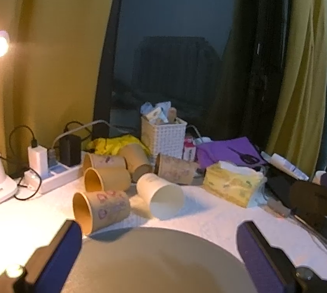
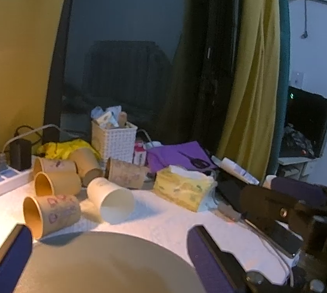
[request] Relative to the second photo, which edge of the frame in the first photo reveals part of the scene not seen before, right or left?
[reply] left
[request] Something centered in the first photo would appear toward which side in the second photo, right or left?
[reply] left
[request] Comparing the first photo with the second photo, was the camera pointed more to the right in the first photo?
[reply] no
